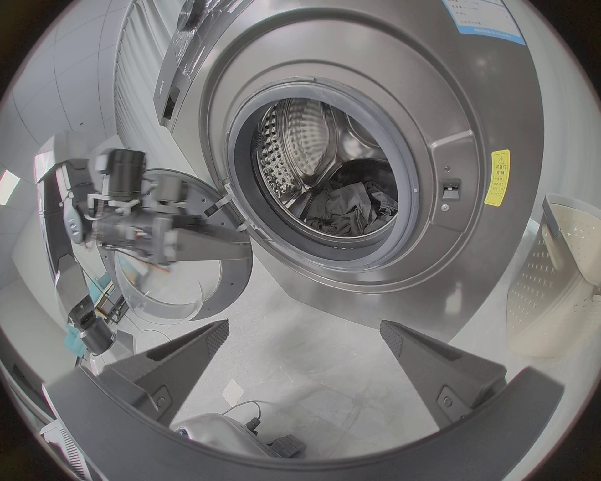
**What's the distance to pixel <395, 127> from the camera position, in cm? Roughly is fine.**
12 cm

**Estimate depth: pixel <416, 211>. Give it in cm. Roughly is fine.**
16 cm

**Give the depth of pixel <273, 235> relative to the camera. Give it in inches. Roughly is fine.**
15 in

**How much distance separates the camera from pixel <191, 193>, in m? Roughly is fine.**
0.30 m

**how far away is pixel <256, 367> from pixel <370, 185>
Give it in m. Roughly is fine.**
0.72 m

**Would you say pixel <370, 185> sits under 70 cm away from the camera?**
Yes

